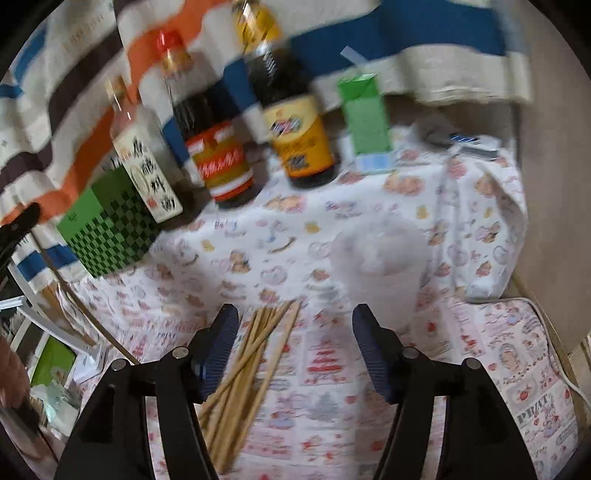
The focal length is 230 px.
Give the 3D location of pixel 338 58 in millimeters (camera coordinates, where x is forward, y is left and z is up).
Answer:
(202, -51, 216)

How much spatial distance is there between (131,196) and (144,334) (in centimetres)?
27.4

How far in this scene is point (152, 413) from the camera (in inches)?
8.02

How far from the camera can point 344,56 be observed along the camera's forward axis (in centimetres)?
20.0

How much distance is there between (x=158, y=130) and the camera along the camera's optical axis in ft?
0.80

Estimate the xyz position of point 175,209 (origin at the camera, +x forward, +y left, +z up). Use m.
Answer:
(0.281, 0.165, 0.043)

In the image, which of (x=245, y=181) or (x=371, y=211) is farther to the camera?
(x=245, y=181)

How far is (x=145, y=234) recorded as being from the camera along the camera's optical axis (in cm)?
29.0

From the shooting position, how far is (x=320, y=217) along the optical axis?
24.8 cm

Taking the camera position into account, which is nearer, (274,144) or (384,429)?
(384,429)

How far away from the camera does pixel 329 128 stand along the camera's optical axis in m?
0.30

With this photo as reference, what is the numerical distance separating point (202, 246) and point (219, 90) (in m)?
0.20

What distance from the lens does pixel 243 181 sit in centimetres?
26.7

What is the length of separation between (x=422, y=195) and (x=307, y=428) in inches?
10.91

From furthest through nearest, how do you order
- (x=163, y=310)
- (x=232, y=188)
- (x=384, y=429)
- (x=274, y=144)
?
(x=163, y=310), (x=232, y=188), (x=274, y=144), (x=384, y=429)

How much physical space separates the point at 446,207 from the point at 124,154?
42.2 centimetres

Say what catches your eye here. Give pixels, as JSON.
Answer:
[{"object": "translucent plastic cup", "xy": [381, 273]}]

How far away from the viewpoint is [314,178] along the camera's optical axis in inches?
9.50
